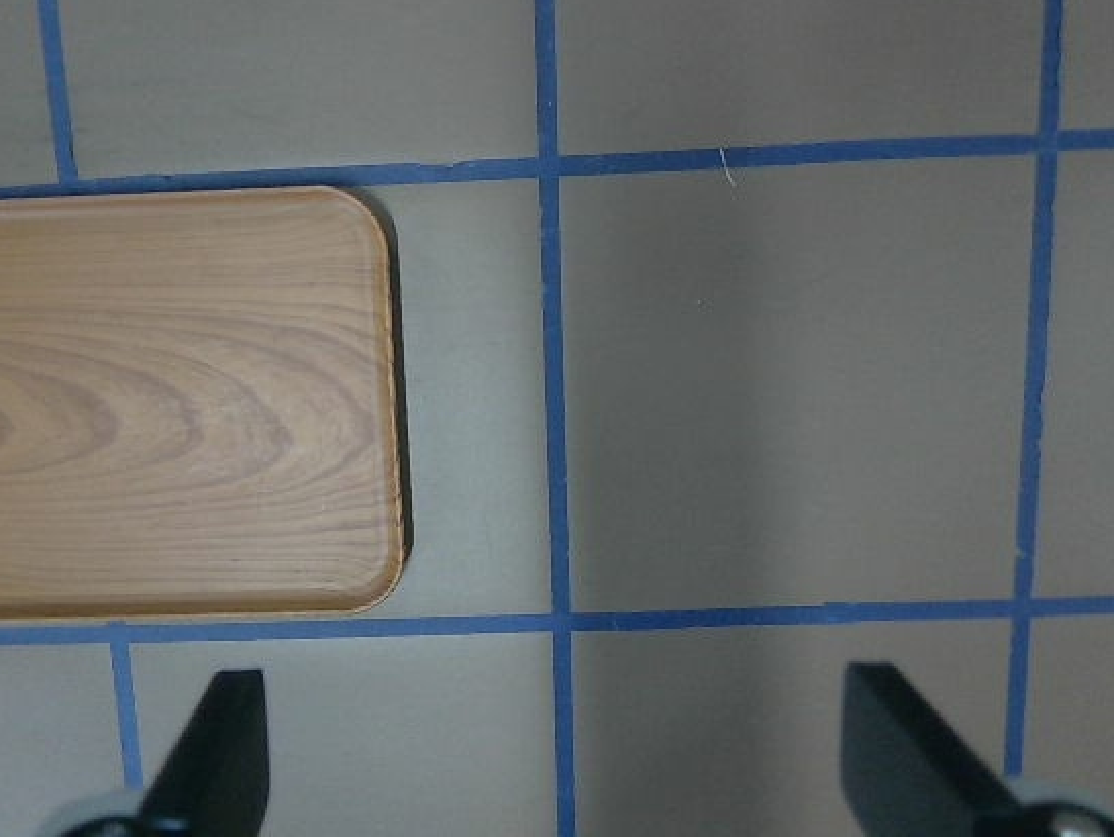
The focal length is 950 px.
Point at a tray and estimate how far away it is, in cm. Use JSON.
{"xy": [103, 399], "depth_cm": 49.8}
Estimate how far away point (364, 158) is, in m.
0.474
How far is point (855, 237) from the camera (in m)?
0.472
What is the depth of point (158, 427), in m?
0.499
